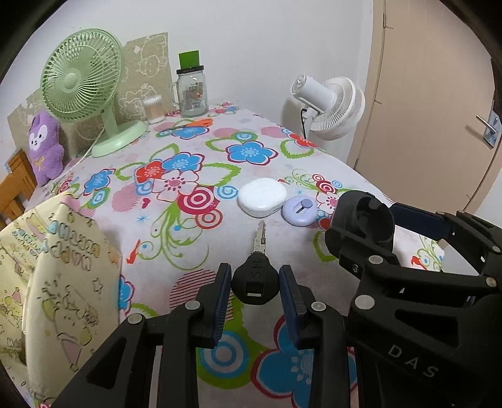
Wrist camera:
What is the depth of the small lilac round case seen at (300, 211) relative to the cotton-swab tub seen at (154, 110), as seen from the camera: farther or closer?
Closer
In camera depth, does carrying the white rounded case seen at (262, 197) to the key take it farther from the lens or closer to the lens?
Closer
Someone wants to drag the white rounded case seen at (262, 197) to the cotton-swab tub seen at (154, 110). Do they drag it right or left in the picture?
Left
In terms of the image's left and right, which way does the cotton-swab tub seen at (154, 110) go to reach the key?
Right
Against the white rounded case seen at (262, 197), is the cotton-swab tub seen at (154, 110) down or up in the picture?
Up
Looking at the gripper camera image, is the small lilac round case seen at (300, 211) narrower than 6 centimetres? Return a boolean.
True
